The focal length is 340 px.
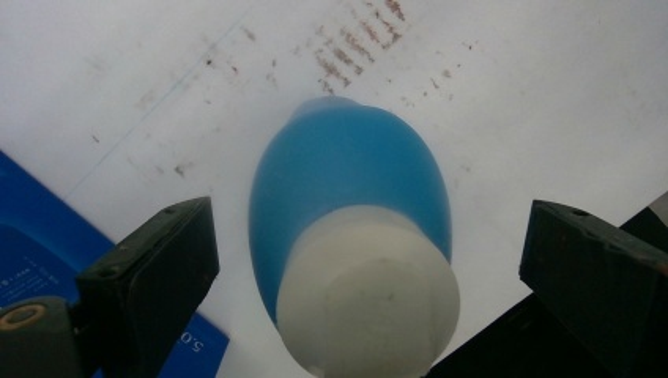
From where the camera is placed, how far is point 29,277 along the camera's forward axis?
0.180 m

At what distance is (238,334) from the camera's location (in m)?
0.267

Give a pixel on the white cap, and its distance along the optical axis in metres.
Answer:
(371, 304), 0.050 metres

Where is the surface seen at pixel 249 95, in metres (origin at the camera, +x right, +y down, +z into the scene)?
(-0.056, -0.062, 0.225)

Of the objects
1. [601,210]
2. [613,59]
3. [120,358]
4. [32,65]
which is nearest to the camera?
[120,358]

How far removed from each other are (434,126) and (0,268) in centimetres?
26.1

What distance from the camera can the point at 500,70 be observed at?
231 mm

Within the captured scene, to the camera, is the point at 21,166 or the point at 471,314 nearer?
the point at 21,166

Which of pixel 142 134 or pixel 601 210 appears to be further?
pixel 601 210

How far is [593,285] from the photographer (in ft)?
0.230

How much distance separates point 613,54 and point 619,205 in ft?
0.369

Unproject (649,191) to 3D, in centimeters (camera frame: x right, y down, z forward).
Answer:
(24.2, 0.1, 26.0)

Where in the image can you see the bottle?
[352, 189]

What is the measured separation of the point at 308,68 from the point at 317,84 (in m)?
0.012

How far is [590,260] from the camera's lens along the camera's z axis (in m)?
0.071

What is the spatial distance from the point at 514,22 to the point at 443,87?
61mm

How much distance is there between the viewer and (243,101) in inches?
8.87

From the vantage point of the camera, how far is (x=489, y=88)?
0.234m

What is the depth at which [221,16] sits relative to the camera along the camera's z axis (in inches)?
8.34
